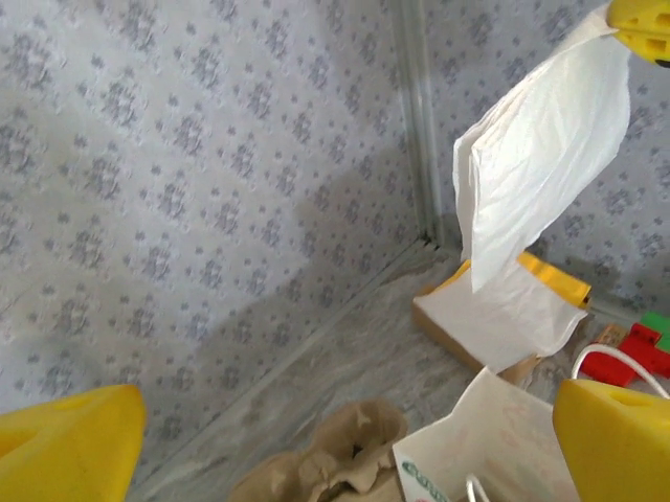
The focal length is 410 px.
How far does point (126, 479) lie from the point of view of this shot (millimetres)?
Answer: 88 millimetres
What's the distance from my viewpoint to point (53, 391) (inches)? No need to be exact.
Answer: 20 inches
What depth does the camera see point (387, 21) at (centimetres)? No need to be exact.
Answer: 70 centimetres
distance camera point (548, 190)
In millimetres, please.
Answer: 254 millimetres
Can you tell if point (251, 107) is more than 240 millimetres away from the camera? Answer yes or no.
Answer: Yes
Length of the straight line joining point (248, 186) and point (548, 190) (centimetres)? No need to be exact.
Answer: 45 centimetres
